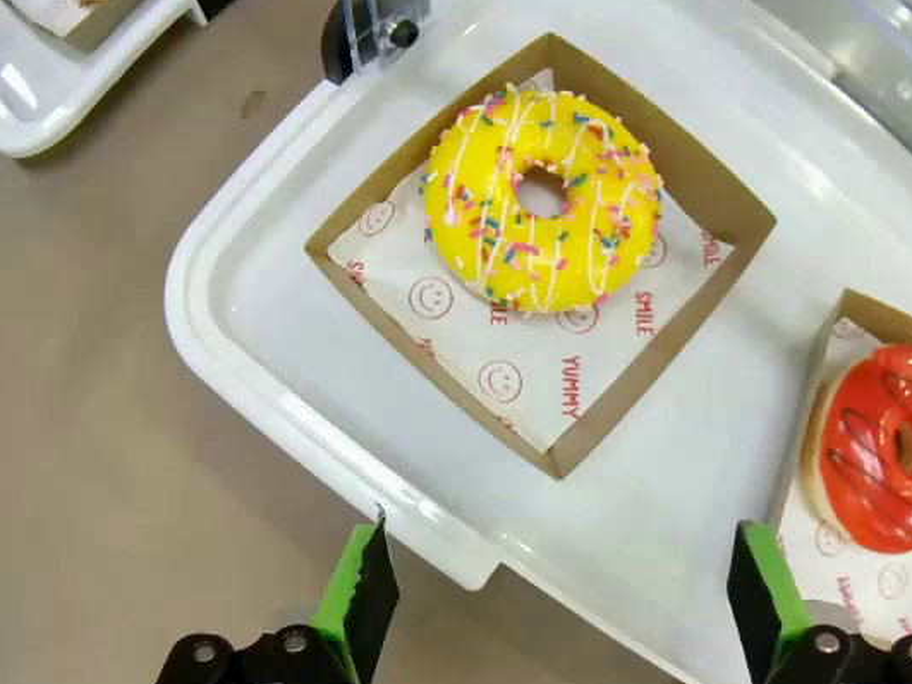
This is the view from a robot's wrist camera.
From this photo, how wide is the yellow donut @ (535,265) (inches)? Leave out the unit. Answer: 3.6
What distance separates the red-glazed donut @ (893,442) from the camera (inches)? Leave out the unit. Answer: 9.1
